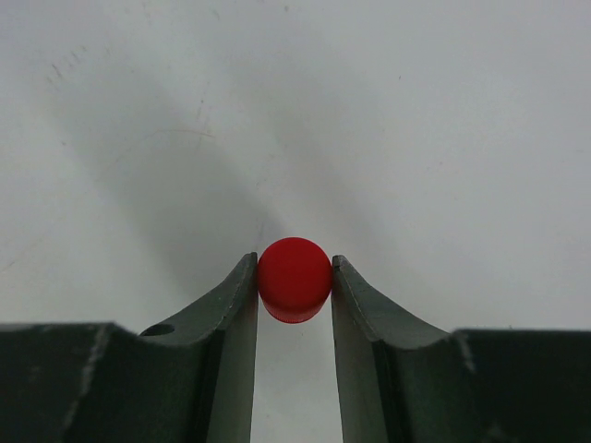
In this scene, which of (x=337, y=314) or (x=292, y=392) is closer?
(x=337, y=314)

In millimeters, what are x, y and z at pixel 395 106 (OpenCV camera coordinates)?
(57, -70, 213)

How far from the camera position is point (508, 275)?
209mm

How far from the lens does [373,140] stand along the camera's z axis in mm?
213

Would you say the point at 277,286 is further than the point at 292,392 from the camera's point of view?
No

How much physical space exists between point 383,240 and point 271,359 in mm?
95

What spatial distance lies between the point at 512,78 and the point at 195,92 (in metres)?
0.19

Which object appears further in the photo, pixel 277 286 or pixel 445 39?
pixel 445 39

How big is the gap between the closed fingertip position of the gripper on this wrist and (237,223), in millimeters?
74

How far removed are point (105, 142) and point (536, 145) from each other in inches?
10.10

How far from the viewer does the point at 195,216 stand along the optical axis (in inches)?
8.39

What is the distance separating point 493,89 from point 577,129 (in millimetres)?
55

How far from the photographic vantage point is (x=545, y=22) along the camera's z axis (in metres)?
0.21

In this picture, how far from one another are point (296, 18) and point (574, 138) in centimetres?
18.0

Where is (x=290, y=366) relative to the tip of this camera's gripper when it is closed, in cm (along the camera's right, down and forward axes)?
(-0.4, 6.6, 6.0)

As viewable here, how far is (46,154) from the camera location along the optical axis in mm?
215

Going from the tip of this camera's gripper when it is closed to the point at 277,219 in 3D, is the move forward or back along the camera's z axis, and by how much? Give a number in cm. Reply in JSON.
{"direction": "forward", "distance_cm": 6.3}

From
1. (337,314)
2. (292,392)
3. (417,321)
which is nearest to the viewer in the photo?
(417,321)

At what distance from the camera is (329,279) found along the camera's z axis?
14.2 centimetres

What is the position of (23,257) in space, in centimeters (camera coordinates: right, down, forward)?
(-16.5, 2.0, 21.3)

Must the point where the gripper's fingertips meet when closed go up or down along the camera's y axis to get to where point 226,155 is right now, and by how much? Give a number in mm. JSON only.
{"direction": "up", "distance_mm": 58}

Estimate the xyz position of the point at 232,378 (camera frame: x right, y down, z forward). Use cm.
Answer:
(-1.6, 3.7, 8.6)

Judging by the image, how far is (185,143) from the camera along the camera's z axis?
0.704 feet

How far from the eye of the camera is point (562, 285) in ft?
0.69

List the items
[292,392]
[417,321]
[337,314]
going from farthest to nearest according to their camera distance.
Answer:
[292,392] > [337,314] > [417,321]

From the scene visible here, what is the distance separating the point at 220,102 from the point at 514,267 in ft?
0.65

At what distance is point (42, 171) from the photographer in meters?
0.21
